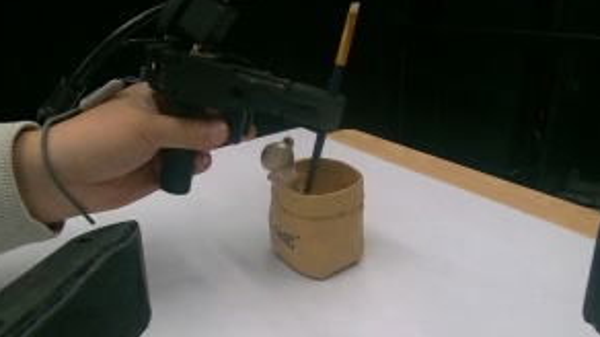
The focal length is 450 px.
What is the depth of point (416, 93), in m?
1.580
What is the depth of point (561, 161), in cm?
165.0
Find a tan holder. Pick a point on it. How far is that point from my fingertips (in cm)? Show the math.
Where the fingertips would meet: pixel (359, 231), depth ≈ 11.2 cm
Tan holder: pixel (317, 218), depth ≈ 33.8 cm
Ahead = object depth - fingertip depth = 33.8 - 11.2 = 22.6 cm
Right of the fingertips ≈ -1.4 cm
Down from the fingertips ≈ 0.4 cm
Total distance = sqrt(ahead^2 + right^2 + down^2) = sqrt(22.6^2 + (-1.4)^2 + 0.4^2) = 22.6 cm
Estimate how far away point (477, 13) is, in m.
1.475
